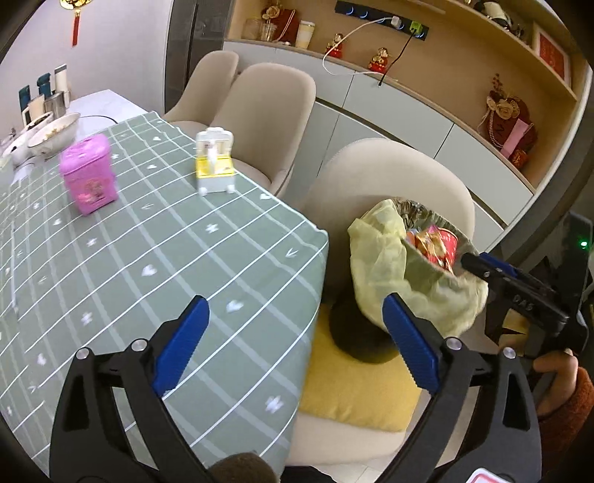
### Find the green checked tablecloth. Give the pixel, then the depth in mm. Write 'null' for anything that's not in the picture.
(148, 260), 227 mm

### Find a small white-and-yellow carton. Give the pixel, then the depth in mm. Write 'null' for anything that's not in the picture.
(215, 163), 295 mm

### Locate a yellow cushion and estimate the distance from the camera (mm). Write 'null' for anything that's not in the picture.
(356, 386), 376 mm

